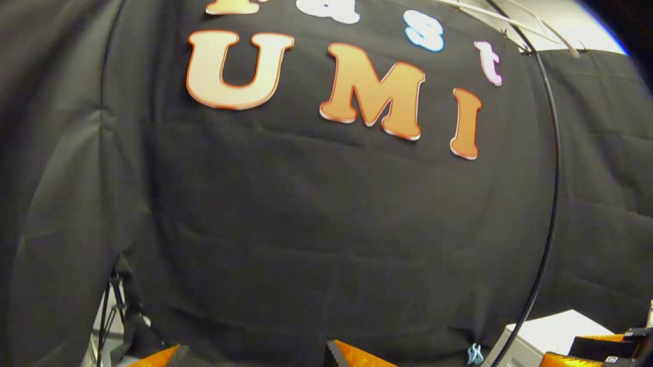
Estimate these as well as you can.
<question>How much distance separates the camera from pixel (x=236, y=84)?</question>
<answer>Approximately 743 mm.</answer>
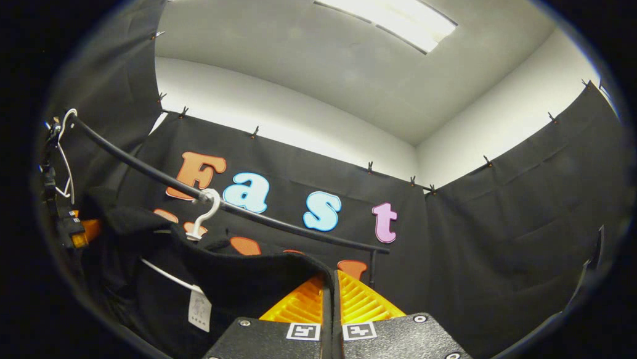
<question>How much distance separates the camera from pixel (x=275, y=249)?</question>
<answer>Approximately 880 mm.</answer>
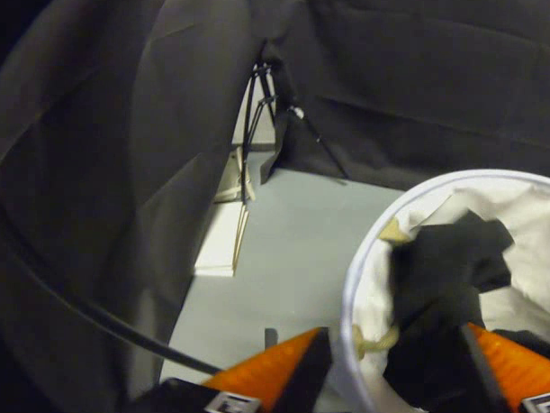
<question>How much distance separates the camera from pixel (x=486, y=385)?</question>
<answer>Approximately 60 mm.</answer>
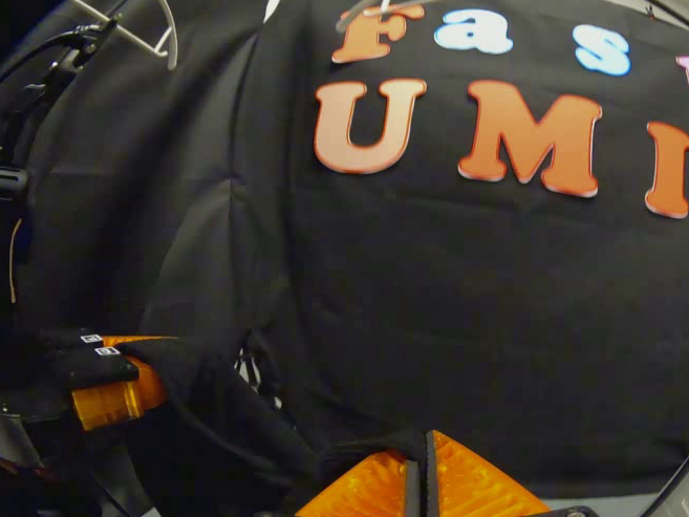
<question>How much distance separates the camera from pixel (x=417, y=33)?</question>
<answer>Approximately 883 mm.</answer>
